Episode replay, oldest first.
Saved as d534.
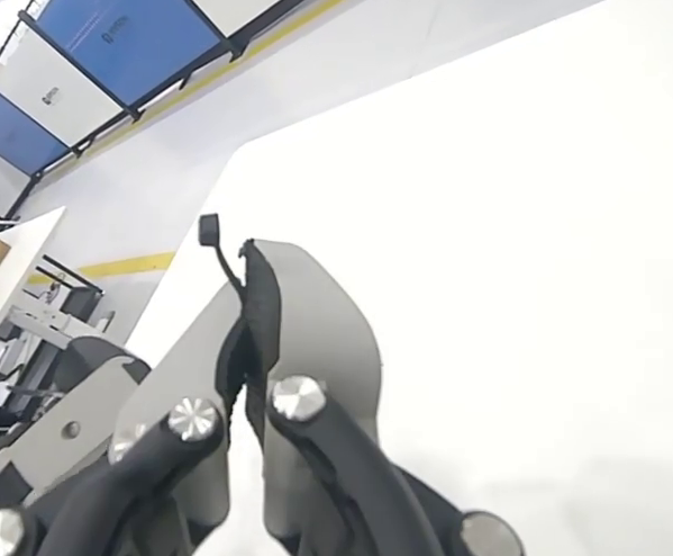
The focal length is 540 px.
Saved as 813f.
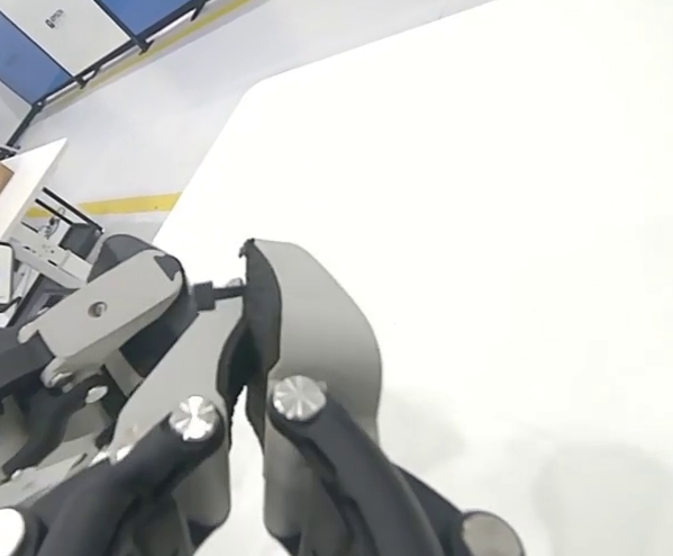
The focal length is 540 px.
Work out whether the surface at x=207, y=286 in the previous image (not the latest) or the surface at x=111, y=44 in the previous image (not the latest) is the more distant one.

The surface at x=111, y=44 in the previous image (not the latest).

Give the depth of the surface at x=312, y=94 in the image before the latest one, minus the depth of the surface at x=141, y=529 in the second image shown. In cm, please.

203.8 centimeters.

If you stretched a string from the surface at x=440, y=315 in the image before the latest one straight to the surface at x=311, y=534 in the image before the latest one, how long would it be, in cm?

27.3 centimeters.

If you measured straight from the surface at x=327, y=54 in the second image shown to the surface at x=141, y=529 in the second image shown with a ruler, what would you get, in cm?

208.4 centimeters.

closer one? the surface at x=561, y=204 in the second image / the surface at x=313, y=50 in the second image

The surface at x=561, y=204 in the second image.

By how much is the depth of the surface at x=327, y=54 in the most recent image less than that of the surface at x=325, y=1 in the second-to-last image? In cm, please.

55.6 centimeters.

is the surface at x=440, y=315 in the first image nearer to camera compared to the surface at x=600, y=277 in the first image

No.

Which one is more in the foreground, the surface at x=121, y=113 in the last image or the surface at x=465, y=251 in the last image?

The surface at x=465, y=251 in the last image.

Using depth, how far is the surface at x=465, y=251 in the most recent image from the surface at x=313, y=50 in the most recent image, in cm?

192.2 centimeters.

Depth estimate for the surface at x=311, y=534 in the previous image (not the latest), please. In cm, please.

8.6 centimeters.

